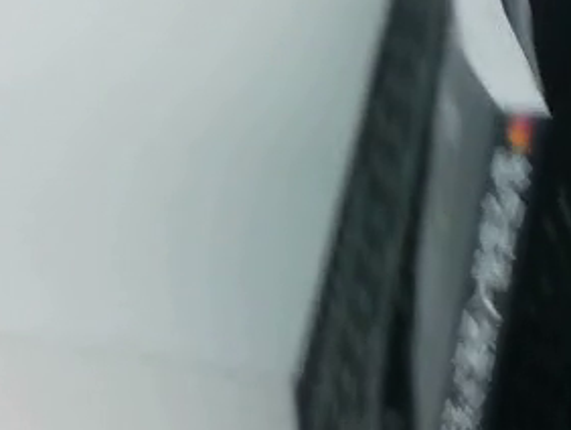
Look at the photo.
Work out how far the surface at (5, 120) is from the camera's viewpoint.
About 21.9 in
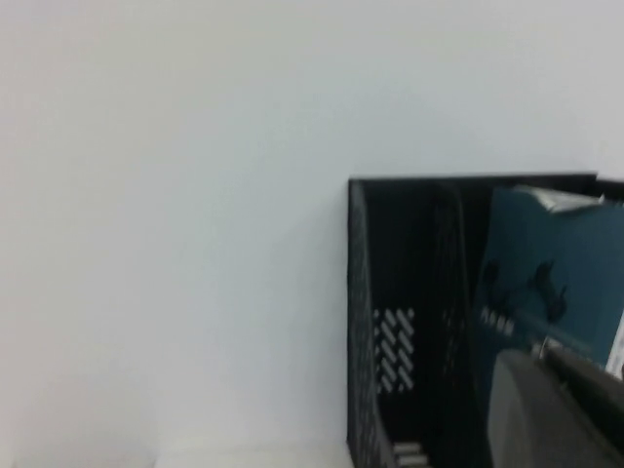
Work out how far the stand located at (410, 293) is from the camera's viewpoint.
About 23.0 in
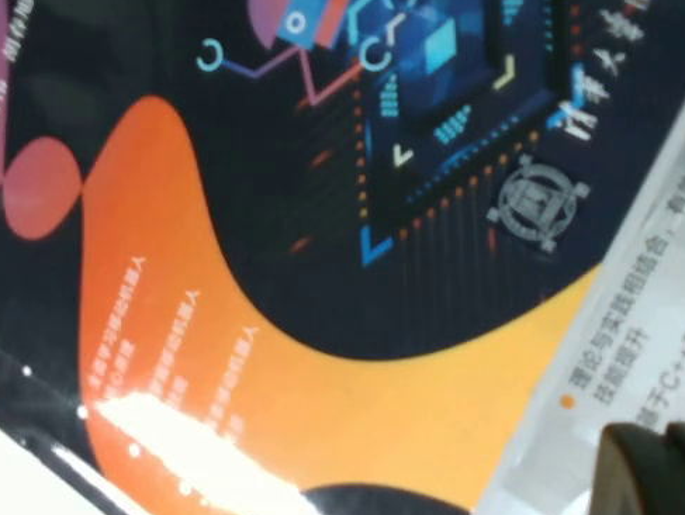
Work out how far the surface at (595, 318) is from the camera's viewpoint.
About 6.8 in
